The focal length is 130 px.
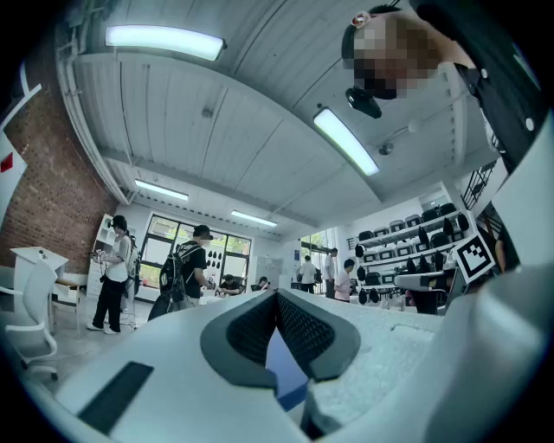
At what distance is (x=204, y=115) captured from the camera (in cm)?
123.4

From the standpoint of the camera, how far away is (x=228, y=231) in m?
4.471

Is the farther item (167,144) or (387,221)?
(387,221)

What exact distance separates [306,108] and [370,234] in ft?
8.044

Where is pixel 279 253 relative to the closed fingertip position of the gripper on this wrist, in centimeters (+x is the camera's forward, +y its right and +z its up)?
(521.6, 11.1, -121.7)

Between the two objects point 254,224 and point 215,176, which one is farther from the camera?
point 254,224

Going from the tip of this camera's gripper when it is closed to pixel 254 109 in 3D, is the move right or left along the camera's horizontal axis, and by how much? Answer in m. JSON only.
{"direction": "left", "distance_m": 0.258}

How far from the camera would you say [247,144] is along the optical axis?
1685 millimetres

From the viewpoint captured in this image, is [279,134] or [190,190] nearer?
[279,134]

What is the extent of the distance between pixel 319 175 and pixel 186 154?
7.628ft

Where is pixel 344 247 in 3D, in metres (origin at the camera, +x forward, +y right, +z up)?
(6.748, 3.793, -1.419)

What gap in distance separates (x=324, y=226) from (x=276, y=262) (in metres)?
2.110

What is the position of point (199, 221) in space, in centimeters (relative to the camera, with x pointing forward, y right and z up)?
(389.4, -250.0, 2.2)

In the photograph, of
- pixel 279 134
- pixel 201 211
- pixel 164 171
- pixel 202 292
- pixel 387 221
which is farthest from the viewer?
pixel 387 221

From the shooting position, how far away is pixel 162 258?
3116 mm

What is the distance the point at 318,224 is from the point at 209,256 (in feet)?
12.055

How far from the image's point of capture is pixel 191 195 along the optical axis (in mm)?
2867

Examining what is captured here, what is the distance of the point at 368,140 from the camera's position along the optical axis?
144.0 cm

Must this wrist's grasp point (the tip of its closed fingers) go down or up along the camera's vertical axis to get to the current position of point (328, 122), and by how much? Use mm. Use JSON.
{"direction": "up", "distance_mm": 1017}

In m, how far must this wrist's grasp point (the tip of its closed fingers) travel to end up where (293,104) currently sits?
1.742

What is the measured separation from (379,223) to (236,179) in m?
6.980

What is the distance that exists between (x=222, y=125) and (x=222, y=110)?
0.668ft

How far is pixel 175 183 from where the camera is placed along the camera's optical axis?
8.005 feet

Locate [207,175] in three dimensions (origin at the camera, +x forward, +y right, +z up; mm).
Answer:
(2250, -1321, 912)

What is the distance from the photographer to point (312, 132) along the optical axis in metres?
1.302

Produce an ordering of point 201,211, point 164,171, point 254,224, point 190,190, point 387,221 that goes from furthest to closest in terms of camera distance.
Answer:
point 387,221 > point 254,224 > point 201,211 > point 190,190 > point 164,171

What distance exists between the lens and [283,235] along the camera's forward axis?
17.514 feet
